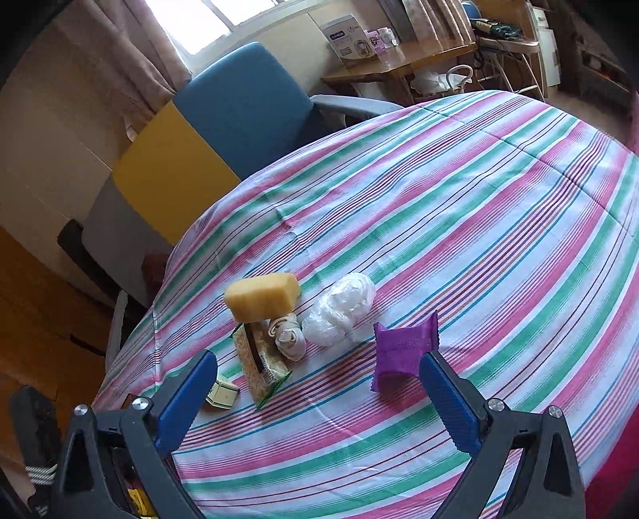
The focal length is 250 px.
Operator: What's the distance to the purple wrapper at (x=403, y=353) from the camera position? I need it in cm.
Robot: 16.1 cm.
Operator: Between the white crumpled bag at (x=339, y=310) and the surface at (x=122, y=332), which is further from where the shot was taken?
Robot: The surface at (x=122, y=332).
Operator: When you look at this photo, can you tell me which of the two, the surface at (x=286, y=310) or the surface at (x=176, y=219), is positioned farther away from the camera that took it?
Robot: The surface at (x=176, y=219).
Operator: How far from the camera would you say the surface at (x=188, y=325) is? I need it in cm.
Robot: 37.1 cm.
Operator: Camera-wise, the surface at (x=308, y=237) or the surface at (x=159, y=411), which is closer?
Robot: The surface at (x=159, y=411).
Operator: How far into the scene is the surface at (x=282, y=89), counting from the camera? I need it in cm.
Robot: 66.2 cm.
